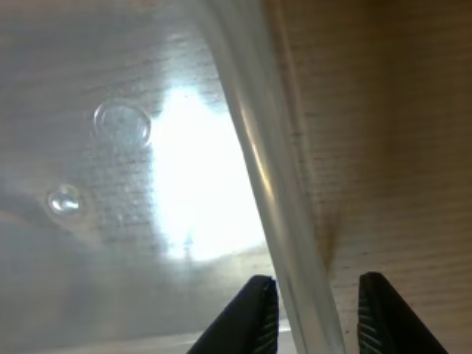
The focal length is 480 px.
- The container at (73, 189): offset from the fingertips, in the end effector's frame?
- Left 9.0 centimetres; down 2.2 centimetres; forward 8.3 centimetres
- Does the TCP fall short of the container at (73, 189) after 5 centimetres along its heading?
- Yes
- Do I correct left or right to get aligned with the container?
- Left
